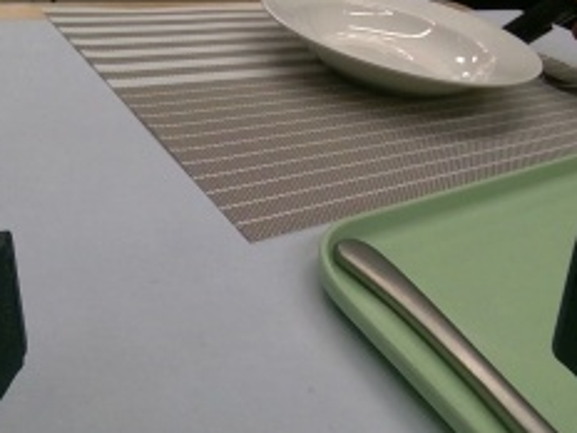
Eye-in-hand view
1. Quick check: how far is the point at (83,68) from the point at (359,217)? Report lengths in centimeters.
20.7 cm
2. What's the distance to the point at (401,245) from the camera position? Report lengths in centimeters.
25.1 cm
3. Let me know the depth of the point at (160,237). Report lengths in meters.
0.221 m
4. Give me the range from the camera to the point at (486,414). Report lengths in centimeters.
18.1 cm
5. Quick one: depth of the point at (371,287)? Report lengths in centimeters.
21.5 cm
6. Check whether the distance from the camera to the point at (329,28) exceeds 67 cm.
no
